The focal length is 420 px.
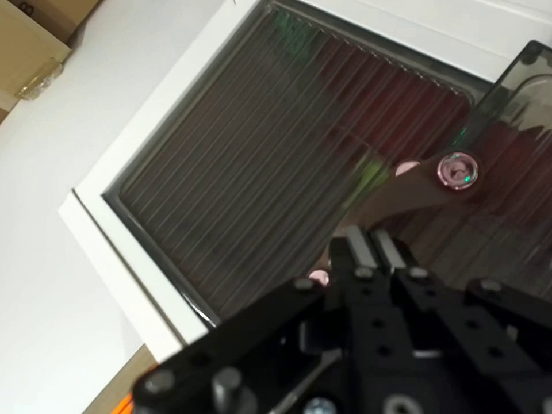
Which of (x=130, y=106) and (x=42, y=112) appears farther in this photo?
(x=42, y=112)

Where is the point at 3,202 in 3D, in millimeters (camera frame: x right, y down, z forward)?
(-531, -8, 837)

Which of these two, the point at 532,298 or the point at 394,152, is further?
the point at 394,152

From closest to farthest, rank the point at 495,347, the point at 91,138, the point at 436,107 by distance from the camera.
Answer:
the point at 495,347, the point at 436,107, the point at 91,138

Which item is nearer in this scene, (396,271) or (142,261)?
(396,271)

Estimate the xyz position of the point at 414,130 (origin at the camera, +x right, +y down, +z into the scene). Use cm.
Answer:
(7.6, -4.2, 23.0)

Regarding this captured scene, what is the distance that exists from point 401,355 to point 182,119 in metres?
0.261

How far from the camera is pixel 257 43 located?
0.303 meters

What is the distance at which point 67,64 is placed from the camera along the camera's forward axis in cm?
90.2

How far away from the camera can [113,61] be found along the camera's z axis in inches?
32.94

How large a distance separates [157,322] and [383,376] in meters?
0.203

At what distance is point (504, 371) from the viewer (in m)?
0.080

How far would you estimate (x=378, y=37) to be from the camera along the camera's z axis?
256 mm

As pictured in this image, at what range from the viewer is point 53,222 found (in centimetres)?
75.6

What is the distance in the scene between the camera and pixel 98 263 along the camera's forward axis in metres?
0.296

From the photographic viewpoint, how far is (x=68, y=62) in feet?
2.970

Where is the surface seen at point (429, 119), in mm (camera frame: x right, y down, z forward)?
(84, -48, 229)

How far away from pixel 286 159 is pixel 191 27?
606mm

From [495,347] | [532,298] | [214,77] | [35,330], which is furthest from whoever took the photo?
[35,330]

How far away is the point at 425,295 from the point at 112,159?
0.274m

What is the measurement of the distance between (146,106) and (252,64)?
0.090 metres

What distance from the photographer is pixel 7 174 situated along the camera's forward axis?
0.862 m

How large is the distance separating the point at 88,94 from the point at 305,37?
679mm
